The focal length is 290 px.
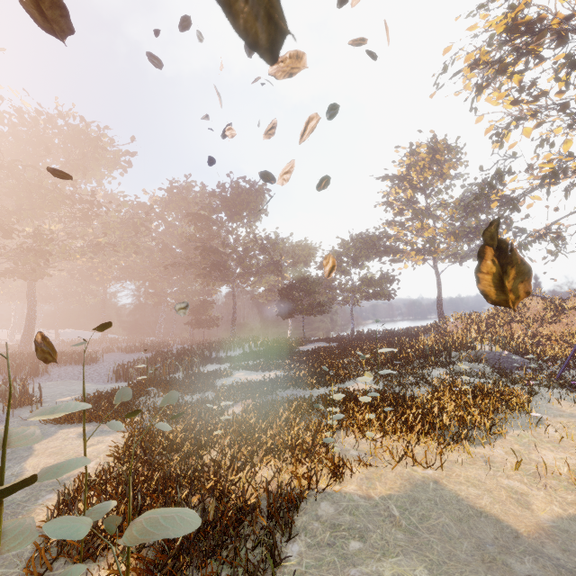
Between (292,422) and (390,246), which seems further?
(390,246)

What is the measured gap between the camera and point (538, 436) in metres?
6.88

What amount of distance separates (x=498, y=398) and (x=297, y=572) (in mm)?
7983

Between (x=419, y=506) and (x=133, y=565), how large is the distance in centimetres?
429

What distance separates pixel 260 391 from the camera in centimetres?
1241

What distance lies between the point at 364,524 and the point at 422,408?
5015 mm

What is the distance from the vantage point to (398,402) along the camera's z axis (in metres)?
8.49

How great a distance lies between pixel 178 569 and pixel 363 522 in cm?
267

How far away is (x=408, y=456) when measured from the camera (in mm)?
5914

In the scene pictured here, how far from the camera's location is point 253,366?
1808cm

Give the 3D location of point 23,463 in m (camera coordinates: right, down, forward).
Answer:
(-6.53, 4.35, 7.12)

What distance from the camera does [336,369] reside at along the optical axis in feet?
50.1

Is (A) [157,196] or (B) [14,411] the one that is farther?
(A) [157,196]

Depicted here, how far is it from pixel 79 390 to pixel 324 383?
1390cm

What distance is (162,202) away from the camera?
58812mm

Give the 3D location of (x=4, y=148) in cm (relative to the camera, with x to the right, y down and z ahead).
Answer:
(-3437, -1688, 3497)

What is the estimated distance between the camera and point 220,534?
430 centimetres

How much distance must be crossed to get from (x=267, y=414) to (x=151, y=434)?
3547mm

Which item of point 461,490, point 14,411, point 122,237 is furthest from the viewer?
point 122,237

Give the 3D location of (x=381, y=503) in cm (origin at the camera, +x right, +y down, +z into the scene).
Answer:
(157, 363, 485)

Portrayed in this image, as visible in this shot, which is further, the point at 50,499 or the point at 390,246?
the point at 390,246

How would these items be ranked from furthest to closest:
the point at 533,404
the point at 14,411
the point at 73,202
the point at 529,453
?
1. the point at 73,202
2. the point at 14,411
3. the point at 533,404
4. the point at 529,453

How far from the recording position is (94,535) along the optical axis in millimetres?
4125
